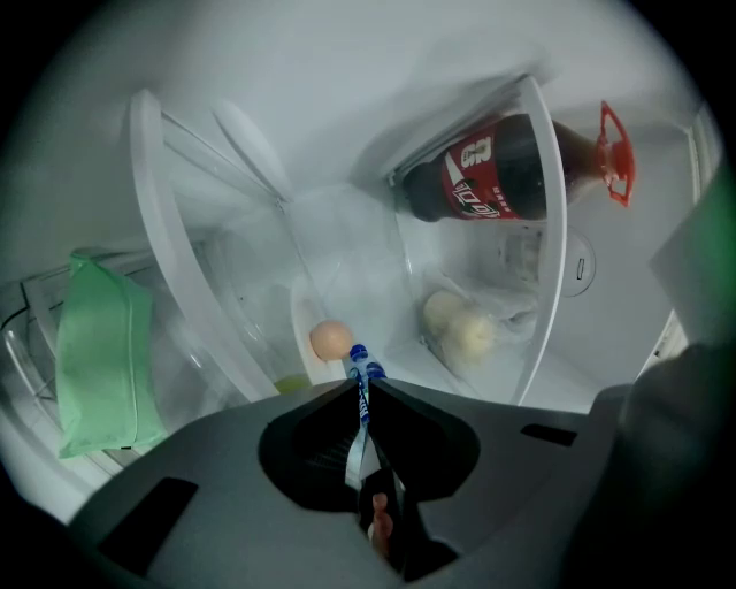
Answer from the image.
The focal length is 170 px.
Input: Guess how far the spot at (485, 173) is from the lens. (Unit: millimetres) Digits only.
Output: 116
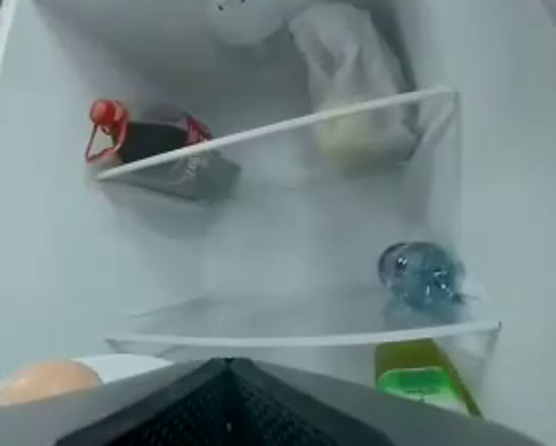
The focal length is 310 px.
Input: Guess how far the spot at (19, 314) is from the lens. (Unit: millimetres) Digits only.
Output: 223
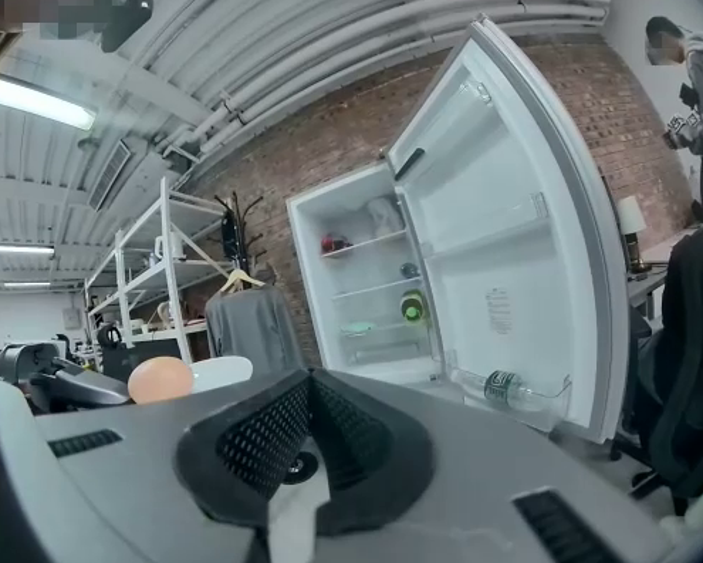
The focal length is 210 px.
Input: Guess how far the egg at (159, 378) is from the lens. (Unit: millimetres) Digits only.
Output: 112
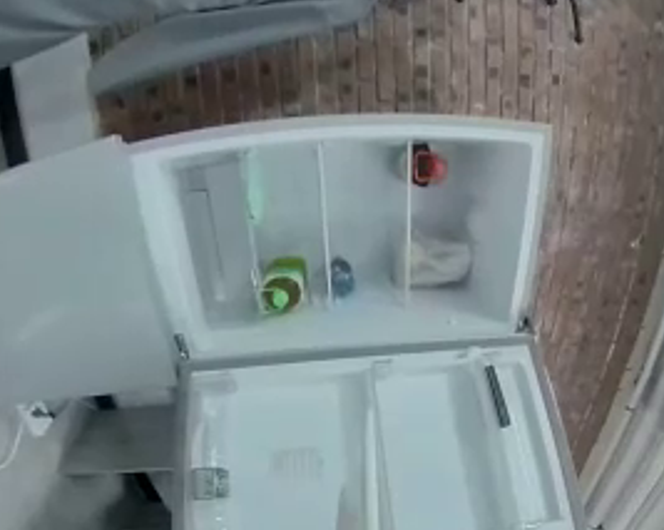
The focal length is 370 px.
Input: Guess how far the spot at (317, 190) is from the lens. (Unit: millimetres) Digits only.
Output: 1152
